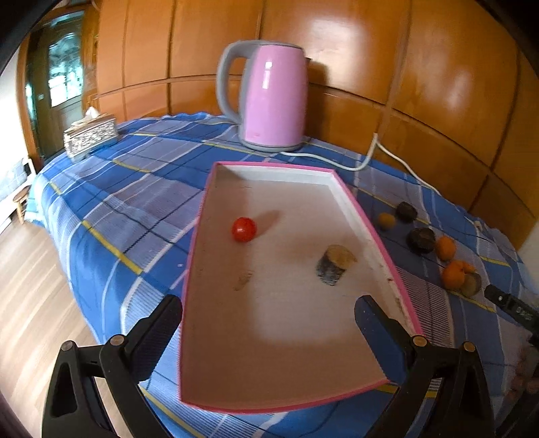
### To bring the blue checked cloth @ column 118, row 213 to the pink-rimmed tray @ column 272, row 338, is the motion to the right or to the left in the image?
Right

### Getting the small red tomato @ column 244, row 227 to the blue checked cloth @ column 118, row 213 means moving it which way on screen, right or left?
Left

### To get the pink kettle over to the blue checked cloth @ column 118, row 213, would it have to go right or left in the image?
Left

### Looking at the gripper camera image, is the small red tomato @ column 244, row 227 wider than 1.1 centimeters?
Yep

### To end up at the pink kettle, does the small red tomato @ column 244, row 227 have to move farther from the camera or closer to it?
Farther

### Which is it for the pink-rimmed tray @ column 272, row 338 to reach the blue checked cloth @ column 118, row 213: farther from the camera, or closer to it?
Farther

